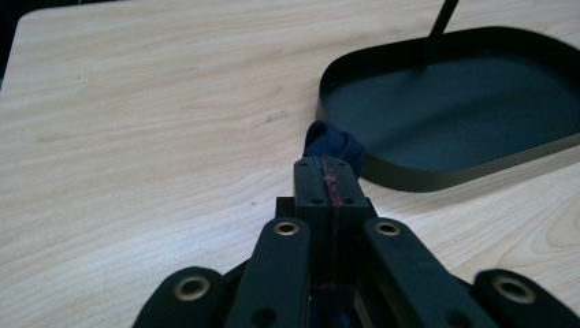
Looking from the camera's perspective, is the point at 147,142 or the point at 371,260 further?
the point at 147,142

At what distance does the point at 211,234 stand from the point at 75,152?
0.137 m

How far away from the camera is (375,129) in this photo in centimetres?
26.4

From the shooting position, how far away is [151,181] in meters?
0.226

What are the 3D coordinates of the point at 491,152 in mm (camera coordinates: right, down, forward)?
(175, -10, 255)

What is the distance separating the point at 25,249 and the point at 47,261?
19mm

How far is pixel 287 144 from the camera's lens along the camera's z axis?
0.837 ft

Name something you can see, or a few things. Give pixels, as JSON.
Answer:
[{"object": "dark navy cloth strip", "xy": [333, 144]}]

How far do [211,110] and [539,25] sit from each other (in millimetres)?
453

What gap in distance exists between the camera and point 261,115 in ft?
0.898

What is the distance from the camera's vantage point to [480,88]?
1.009 ft

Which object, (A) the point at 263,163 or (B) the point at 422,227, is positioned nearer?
(B) the point at 422,227

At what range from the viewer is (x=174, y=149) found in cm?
24.5

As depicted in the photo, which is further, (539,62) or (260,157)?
(539,62)

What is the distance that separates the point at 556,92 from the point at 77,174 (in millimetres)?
458

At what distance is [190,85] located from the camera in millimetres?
295

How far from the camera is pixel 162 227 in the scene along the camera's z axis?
0.204 m

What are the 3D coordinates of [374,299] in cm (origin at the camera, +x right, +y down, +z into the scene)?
(2.0, 3.2, 7.0)
